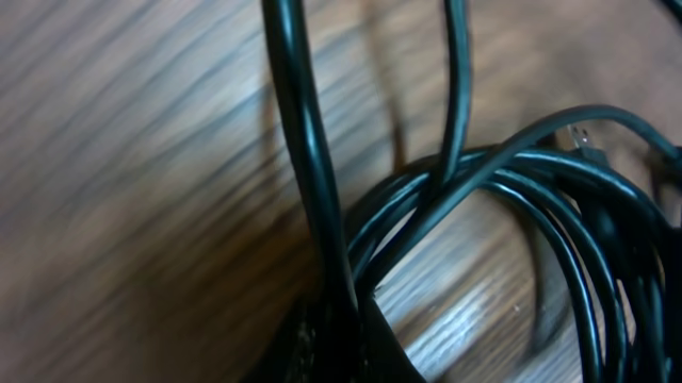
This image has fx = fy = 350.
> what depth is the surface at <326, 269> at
Close to 8.6 cm.
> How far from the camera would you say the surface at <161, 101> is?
Estimated at 9.1 cm.
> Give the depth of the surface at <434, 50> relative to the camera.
The depth is 10.5 cm.
